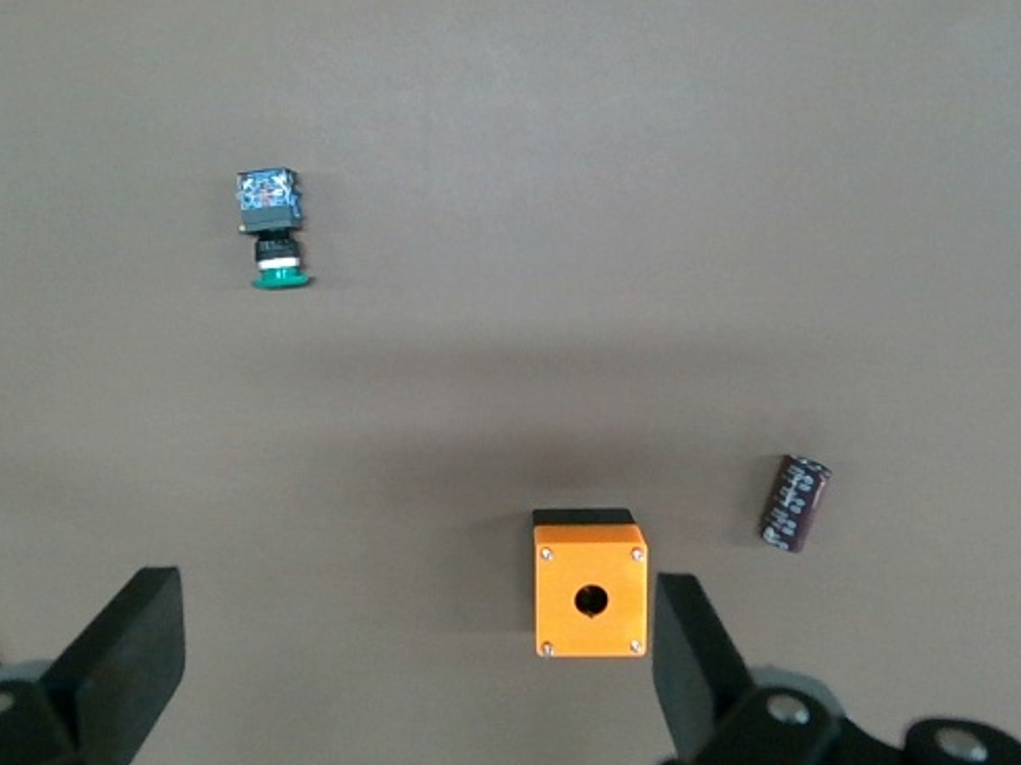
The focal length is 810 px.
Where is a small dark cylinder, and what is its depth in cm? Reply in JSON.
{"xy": [795, 499], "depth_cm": 55.0}
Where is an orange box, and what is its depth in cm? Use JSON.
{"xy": [589, 585], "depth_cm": 53.1}
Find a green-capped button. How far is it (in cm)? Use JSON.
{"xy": [273, 231], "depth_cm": 53.8}
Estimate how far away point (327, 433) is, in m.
0.575
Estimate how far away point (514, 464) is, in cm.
57.4
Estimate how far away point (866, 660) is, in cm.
58.6
